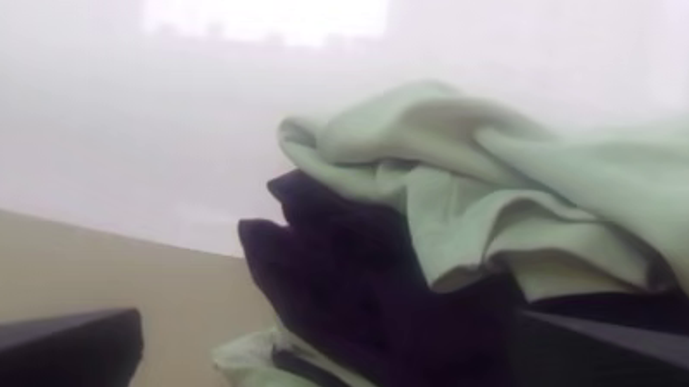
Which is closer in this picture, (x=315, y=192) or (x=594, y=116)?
(x=315, y=192)

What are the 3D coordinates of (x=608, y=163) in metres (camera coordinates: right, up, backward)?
(0.096, 0.010, -0.200)

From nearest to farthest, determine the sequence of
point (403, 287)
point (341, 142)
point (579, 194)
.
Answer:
point (579, 194) → point (403, 287) → point (341, 142)

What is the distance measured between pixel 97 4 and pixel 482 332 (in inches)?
24.98

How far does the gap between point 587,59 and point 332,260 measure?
1.552ft

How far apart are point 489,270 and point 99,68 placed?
60.4 cm

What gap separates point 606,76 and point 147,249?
0.530 metres

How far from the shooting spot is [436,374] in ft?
0.715

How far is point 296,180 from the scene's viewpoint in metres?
0.319

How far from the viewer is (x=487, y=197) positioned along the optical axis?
9.48 inches

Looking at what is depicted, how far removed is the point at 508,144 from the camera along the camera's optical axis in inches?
9.49

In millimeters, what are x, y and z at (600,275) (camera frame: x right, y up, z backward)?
(90, -29, -194)

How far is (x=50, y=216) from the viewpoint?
72.2 cm

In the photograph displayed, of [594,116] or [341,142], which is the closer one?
[341,142]

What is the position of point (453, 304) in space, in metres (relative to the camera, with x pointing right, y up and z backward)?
(0.042, -0.043, -0.224)

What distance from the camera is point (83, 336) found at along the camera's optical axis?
8.3 centimetres

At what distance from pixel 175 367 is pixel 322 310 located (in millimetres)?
139

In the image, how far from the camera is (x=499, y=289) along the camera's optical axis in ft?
0.718

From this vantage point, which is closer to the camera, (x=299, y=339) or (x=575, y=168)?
(x=575, y=168)

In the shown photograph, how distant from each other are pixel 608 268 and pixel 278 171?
0.513 metres

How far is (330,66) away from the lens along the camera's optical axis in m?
0.646

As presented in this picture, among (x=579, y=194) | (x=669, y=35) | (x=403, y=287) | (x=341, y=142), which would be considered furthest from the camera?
(x=669, y=35)

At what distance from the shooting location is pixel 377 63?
0.641 meters
